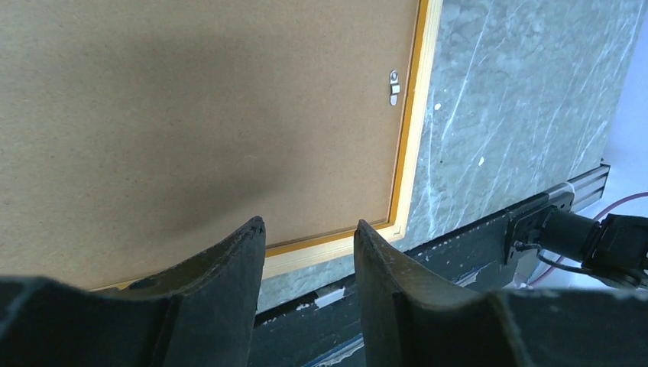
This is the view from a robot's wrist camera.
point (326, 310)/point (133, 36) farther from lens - Point (326, 310).
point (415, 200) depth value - 30 centimeters.
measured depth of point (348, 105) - 21 centimeters.
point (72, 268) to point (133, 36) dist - 11 centimeters.
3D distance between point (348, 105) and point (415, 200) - 13 centimeters.
